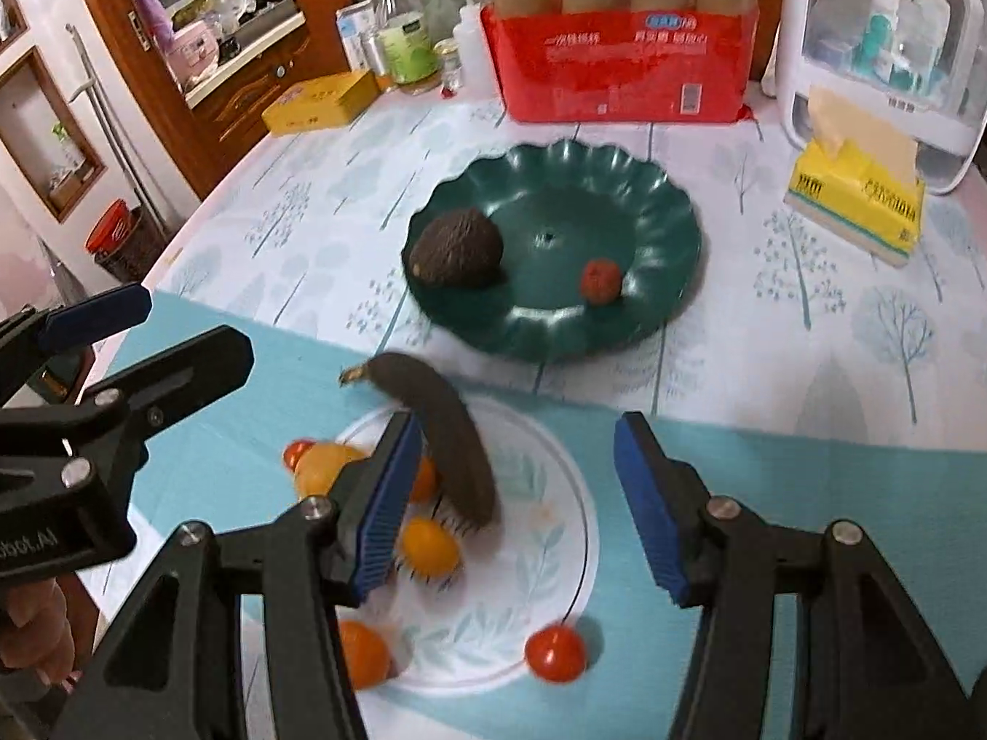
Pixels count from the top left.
If someone said the avocado at pixel [456, 249] is farther from the camera than the red tomato at pixel [557, 656], would they be wrong or right?
Answer: right
If a level laser beam moves downward across the image from its top, which of the red tomato at pixel [557, 656] or the avocado at pixel [456, 249] does it cross first?
Answer: the avocado
Suppose a depth sensor read the red tomato at pixel [557, 656] as exactly as far away as the avocado at pixel [456, 249], and the reading for the avocado at pixel [456, 249] was accurate. Was the reading for the red tomato at pixel [557, 656] too high or too low?
Answer: too high
Rotating the picture 90 degrees counterclockwise, which would sit farther right, the red tomato at pixel [557, 656] or the avocado at pixel [456, 249]?
Answer: the red tomato
